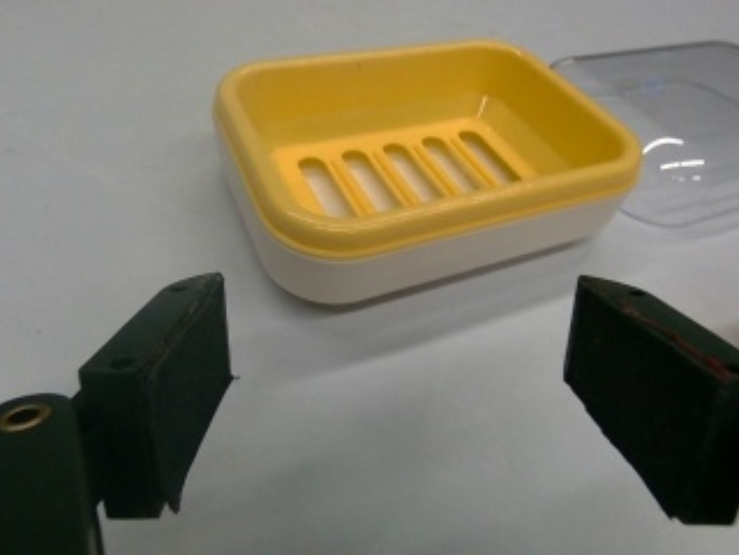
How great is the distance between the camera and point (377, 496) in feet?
0.392

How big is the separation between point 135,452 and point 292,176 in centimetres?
12.7

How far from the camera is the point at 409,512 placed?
0.388ft

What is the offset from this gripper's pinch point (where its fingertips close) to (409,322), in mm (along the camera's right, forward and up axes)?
(7, 40, -6)

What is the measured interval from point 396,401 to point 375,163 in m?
0.093

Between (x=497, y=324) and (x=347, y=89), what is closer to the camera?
(x=497, y=324)

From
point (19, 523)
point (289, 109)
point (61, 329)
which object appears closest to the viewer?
point (19, 523)

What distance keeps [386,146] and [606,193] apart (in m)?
0.081

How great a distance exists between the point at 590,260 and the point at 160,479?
162 millimetres

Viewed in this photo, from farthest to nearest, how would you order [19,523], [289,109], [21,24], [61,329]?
[21,24] > [289,109] > [61,329] > [19,523]

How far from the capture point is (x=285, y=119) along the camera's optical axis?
7.28 inches

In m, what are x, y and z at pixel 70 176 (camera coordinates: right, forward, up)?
(-0.109, 0.177, 0.037)

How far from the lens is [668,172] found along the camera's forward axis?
22.6cm

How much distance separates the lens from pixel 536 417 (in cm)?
13.9

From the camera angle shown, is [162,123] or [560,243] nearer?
[560,243]

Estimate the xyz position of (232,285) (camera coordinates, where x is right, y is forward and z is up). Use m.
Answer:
(-0.043, 0.155, -0.002)

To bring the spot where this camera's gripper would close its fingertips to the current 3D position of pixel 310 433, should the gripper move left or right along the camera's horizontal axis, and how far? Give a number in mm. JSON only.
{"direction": "left", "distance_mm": 20}

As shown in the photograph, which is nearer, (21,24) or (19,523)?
(19,523)

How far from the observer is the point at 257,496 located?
0.380 ft

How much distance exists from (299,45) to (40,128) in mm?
134

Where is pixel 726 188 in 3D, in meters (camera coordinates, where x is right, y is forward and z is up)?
(0.156, 0.224, 0.039)

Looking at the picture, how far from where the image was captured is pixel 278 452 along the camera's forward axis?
0.123 meters

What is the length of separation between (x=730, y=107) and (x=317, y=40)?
0.225 meters

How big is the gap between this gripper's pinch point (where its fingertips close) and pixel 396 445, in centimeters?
3.8

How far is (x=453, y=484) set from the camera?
0.124 m

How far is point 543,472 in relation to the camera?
0.422 ft

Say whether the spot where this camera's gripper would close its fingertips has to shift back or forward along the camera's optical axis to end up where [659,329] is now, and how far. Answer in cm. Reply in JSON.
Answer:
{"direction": "back", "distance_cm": 3.5}
